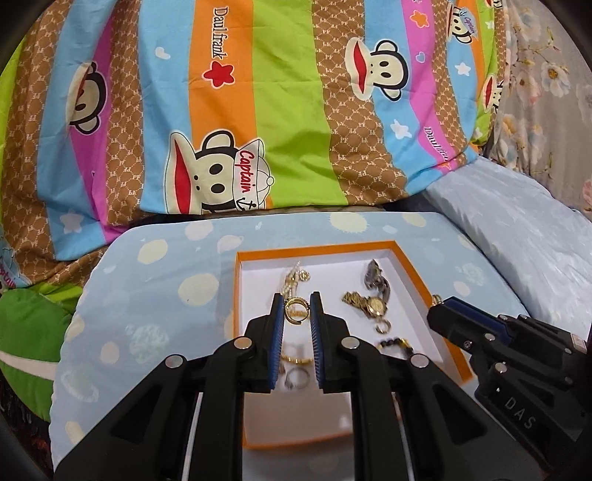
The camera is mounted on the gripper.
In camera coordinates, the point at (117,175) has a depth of 37 centimeters.
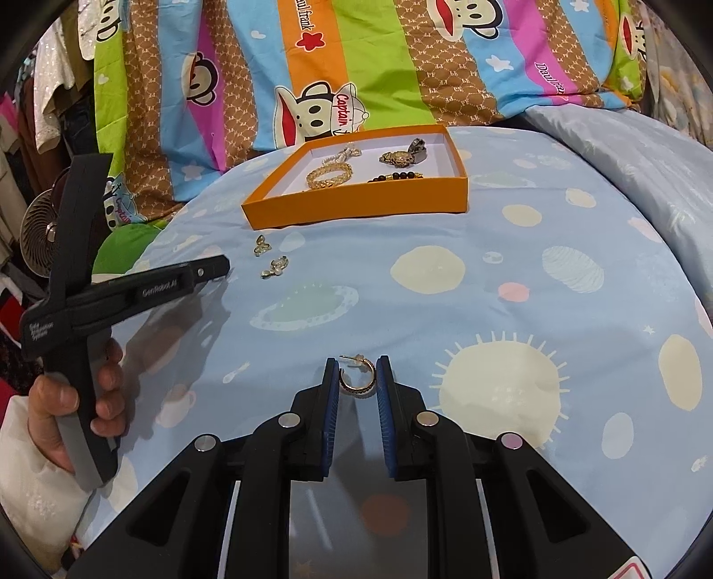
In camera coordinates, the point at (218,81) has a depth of 52 centimeters.
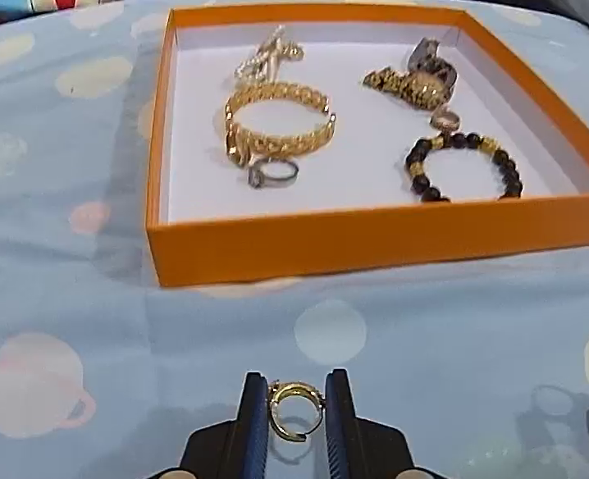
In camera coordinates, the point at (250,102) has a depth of 27 centimeters.
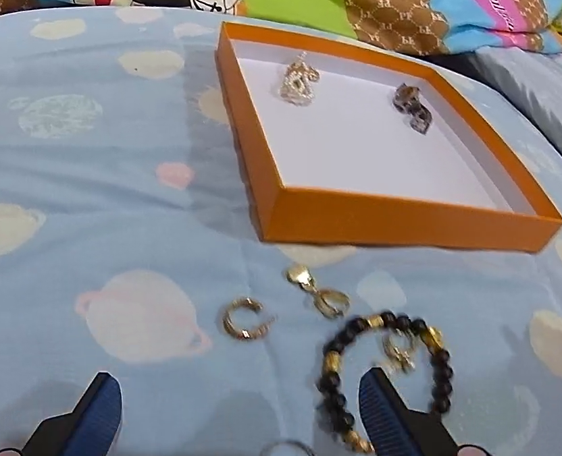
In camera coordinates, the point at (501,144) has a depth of 29 centimeters.
